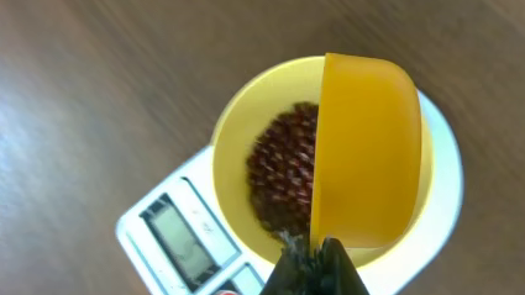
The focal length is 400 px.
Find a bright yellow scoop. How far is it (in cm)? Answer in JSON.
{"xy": [366, 179], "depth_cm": 10.8}
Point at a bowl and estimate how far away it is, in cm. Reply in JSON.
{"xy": [287, 85], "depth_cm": 24.6}
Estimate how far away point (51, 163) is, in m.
0.31
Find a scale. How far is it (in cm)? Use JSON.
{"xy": [204, 275], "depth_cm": 25.6}
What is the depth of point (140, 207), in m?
0.28
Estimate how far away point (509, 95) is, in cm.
31.0
